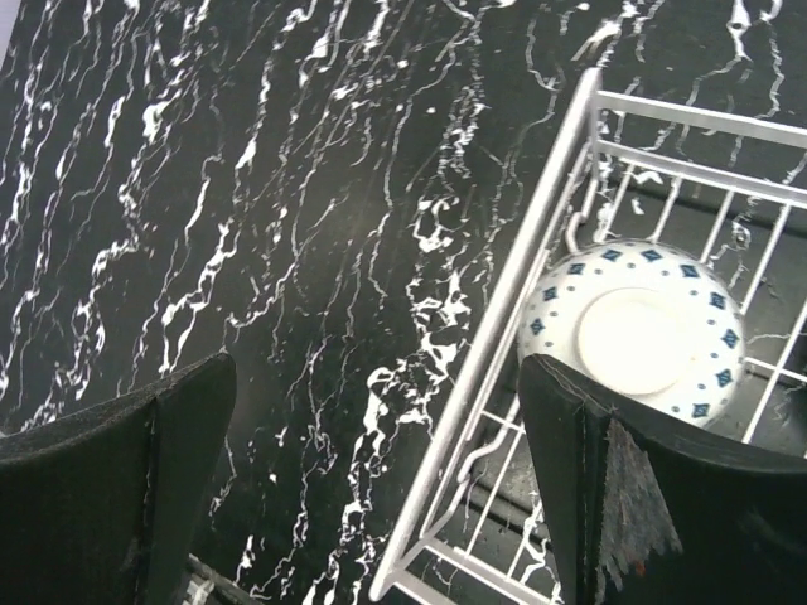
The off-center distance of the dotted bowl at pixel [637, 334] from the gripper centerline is 11 cm to the right.
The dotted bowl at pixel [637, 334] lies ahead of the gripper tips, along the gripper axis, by 5 cm.
